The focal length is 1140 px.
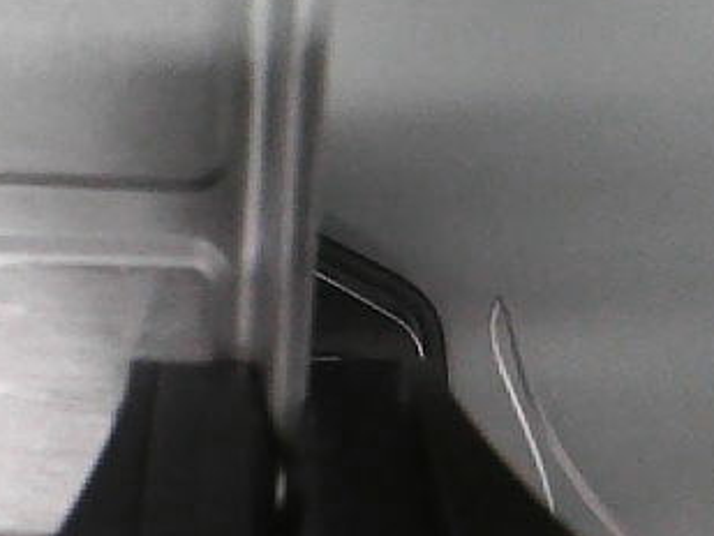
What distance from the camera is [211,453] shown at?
0.098m

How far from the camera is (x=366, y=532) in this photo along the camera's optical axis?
0.297ft

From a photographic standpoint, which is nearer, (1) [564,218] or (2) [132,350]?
(2) [132,350]

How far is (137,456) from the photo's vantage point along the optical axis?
0.321 ft

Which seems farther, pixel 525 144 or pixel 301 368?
pixel 525 144

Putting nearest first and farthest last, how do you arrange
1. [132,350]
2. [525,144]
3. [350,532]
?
[350,532], [132,350], [525,144]

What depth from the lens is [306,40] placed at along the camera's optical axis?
0.114m

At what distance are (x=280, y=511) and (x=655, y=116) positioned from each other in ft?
2.912

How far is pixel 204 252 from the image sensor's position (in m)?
0.125

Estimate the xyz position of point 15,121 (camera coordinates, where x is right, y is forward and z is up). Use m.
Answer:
(-0.036, 0.118, 0.015)

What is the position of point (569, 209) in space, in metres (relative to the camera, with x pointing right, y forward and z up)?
(0.171, 0.945, 0.049)

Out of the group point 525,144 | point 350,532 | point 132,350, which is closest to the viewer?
point 350,532

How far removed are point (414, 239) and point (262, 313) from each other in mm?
862

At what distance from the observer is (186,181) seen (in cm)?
12.2

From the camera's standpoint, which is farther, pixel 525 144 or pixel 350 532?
pixel 525 144

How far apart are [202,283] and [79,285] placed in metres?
0.014

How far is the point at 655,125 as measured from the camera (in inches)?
37.05

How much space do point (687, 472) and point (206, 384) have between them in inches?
37.77

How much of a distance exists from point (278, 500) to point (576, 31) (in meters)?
0.867

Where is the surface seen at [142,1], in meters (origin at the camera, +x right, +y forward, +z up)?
(-0.022, 0.114, 0.027)

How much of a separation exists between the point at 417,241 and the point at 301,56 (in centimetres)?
86.8

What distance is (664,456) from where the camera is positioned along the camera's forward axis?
1.006 meters

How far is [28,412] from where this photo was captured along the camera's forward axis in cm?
13.6
